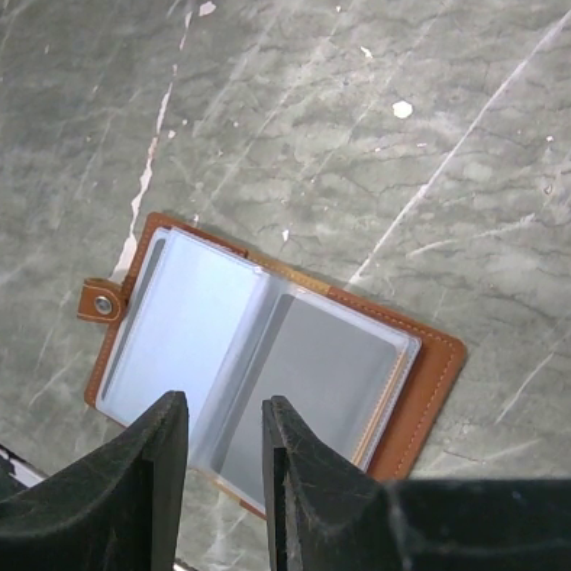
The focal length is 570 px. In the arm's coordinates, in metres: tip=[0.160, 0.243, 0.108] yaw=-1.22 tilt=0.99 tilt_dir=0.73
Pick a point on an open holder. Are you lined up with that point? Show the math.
Open holder: at (206, 341)
Spot straight below the gripper: (346, 381)
Error right in the picture ~ -0.065 m
Error up in the picture ~ 0.015 m
Picture right, in the arm's axes = (cos(yaw), sin(yaw)) = (cos(-1.22), sin(-1.22)) = (0.344, -0.939)
Picture up, in the arm's axes = (-sin(yaw), cos(yaw)) = (0.939, 0.344)
Move = error right * picture right + error up * picture up = -0.065 * (0.344, -0.939) + 0.015 * (0.939, 0.344) = (-0.008, 0.066) m
Goal = tip + move = (0.160, 0.243) + (-0.008, 0.066) = (0.152, 0.309) m
Distance to move = sqrt((-0.008)**2 + 0.066**2) = 0.066 m
Lined up (within 0.02 m)? 0.066 >= 0.02, so no
